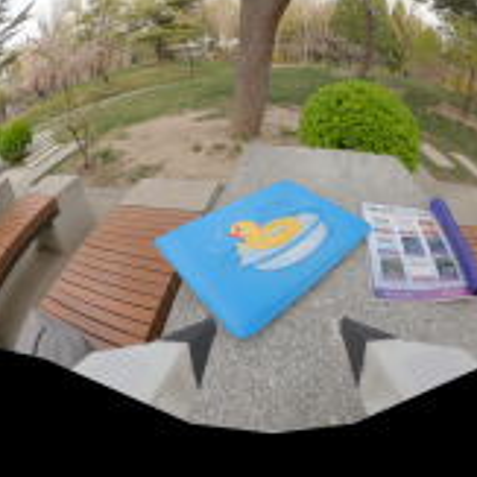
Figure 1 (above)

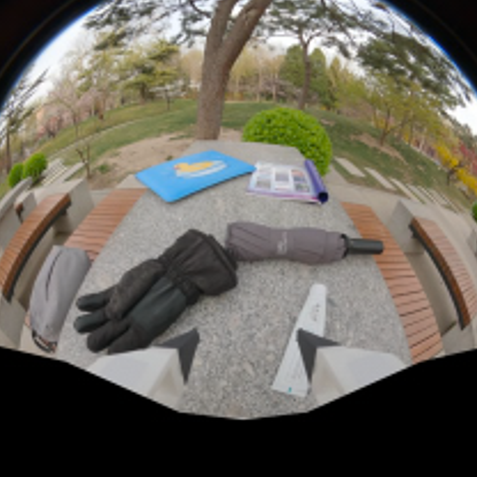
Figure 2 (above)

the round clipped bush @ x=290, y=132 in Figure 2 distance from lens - 1654 mm
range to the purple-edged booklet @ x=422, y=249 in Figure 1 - 404 mm
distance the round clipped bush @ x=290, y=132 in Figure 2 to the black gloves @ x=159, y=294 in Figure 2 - 1872 mm
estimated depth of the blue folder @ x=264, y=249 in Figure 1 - 410 mm
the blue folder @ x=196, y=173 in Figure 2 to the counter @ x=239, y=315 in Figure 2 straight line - 452 mm
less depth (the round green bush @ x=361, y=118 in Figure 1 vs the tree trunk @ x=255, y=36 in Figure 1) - The round green bush
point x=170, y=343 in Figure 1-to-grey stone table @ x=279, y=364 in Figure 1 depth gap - 190 mm
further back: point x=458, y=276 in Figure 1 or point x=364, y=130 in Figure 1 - Point x=364, y=130 in Figure 1
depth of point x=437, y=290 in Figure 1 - 326 mm
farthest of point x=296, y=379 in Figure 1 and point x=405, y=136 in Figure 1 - Point x=405, y=136 in Figure 1
